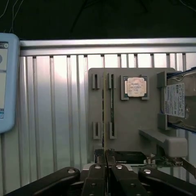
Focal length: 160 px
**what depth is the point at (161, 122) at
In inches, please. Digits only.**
14.2

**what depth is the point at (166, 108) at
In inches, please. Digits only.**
13.7

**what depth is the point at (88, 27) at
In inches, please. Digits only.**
48.3

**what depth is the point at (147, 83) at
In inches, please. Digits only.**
14.5

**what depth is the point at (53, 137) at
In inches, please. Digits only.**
14.6

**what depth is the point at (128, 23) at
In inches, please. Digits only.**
49.0

